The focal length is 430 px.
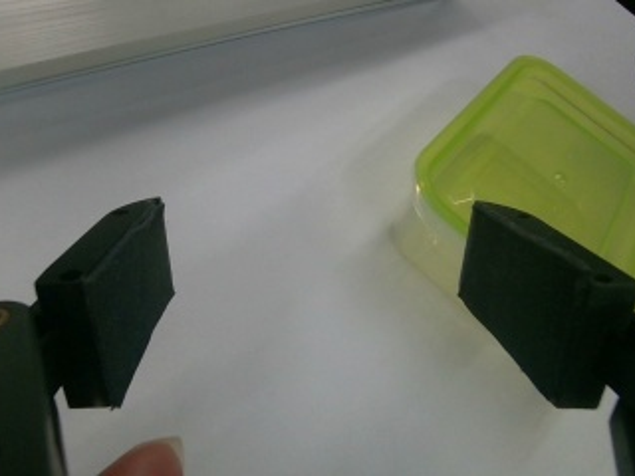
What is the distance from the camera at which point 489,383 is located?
201mm

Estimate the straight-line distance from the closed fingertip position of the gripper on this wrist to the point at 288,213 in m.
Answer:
0.10

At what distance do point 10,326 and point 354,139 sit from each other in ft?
0.69

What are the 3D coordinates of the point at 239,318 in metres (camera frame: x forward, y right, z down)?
(0.176, -0.033, 0.033)

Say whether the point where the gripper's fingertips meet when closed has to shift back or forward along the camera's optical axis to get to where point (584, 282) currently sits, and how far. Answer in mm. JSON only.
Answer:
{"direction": "back", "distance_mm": 28}

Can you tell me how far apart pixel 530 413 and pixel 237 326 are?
0.14 meters

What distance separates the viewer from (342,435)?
168mm

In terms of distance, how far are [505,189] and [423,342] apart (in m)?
0.12

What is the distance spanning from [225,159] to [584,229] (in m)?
0.22

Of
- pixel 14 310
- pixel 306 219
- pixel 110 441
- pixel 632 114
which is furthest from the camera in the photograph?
pixel 632 114

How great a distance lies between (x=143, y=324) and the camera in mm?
88

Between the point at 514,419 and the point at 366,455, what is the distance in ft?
0.25

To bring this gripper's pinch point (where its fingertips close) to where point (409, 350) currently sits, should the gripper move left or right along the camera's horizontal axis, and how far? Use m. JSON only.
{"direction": "right", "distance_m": 0.044}

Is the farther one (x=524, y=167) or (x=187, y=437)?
(x=524, y=167)

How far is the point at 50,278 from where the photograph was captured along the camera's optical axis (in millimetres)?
67

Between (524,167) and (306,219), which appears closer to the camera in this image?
(306,219)

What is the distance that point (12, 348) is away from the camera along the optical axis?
0.06 m

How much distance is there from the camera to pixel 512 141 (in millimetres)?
283

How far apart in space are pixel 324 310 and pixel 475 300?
0.09 m

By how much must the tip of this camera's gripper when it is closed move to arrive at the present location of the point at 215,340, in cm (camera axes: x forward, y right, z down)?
(6.1, -3.8, 4.5)

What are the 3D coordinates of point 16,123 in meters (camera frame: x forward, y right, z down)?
(0.184, -0.136, -0.052)

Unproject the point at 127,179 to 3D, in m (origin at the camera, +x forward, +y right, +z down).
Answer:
(0.189, -0.086, -0.027)

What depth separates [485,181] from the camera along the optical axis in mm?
262

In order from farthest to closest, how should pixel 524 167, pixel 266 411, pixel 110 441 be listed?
1. pixel 524 167
2. pixel 266 411
3. pixel 110 441

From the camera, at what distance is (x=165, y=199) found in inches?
7.50

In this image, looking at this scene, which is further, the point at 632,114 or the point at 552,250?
the point at 632,114

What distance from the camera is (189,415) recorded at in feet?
0.50
